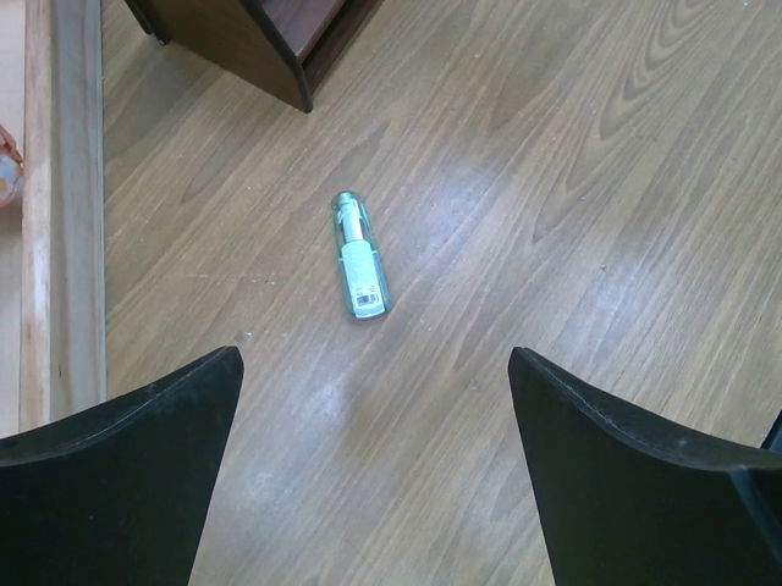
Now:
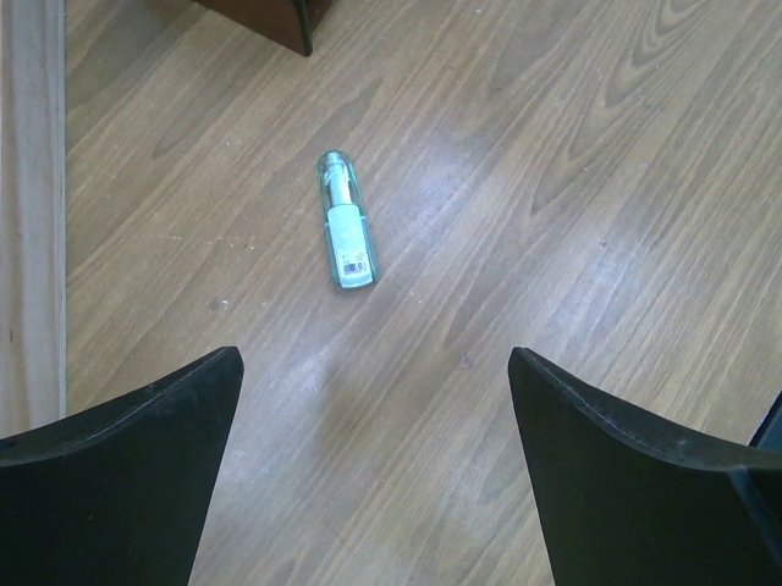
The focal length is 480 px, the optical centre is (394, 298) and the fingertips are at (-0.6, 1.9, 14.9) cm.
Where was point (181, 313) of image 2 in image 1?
[209, 345]
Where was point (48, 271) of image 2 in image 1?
[90, 310]
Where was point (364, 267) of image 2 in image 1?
[376, 299]
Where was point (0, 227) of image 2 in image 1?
[51, 272]
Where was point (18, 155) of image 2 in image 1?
[65, 208]
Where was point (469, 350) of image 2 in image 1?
[478, 374]
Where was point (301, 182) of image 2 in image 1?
[316, 221]
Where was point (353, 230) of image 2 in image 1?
[365, 264]
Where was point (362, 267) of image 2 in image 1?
[374, 299]
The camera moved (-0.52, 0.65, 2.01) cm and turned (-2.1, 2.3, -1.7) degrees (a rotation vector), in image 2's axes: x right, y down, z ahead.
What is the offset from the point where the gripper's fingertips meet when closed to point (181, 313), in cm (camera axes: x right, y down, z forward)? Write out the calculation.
In image 1: (209, 345)
Lens distortion: small
Corrected for the turn = (209, 345) rotated by (2.1, -2.3, 1.7) degrees = (186, 322)
Disparity in y = 322 - 313 = 9 px, too small to triangulate
Depth by eye: about 28.5 cm
Right of the camera = (x - centre x) * depth / focal length = (181 - 394) * 28.5 / 480 = -12.6 cm
Down from the camera = (y - centre y) * depth / focal length = (313 - 298) * 28.5 / 480 = 0.9 cm
Offset = (right, down, depth) - fingertips = (-12.6, 0.9, 28.5) - (-0.6, 1.9, 14.9) = (-12.0, -1.0, 13.6) cm
Between the fingers? no
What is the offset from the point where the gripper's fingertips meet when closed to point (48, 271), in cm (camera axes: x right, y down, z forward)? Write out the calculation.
In image 1: (90, 310)
Lens distortion: small, but there's too little parallax to triangulate reliably
Depth by eye: about 27.2 cm
Right of the camera: about -19.9 cm
Down from the camera: about -1.6 cm
Offset = (right, down, depth) - fingertips = (-19.9, -1.6, 27.2) - (-0.6, 1.9, 14.9) = (-19.3, -3.5, 12.3) cm
Between the fingers? no
